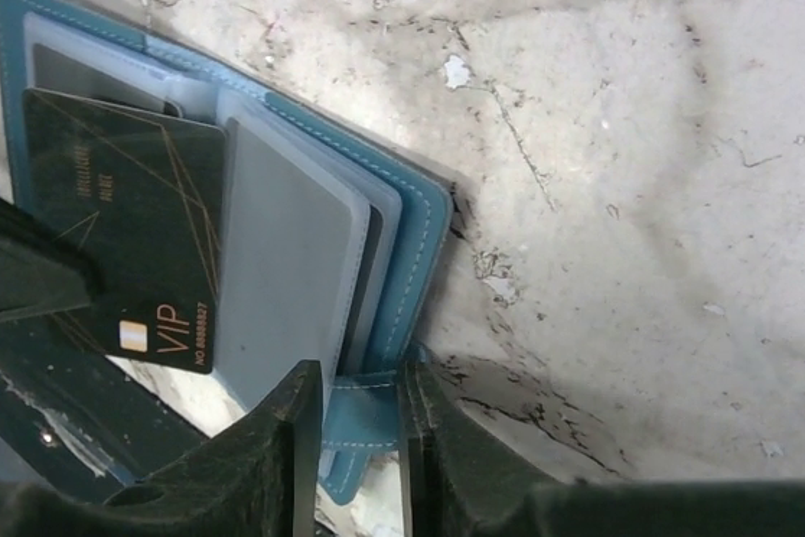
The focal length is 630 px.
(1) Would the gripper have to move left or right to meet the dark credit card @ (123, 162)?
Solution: left
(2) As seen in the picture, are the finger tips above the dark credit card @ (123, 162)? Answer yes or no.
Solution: No
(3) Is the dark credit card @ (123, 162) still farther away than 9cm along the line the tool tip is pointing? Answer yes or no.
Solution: No
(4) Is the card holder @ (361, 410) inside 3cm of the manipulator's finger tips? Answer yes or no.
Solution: Yes
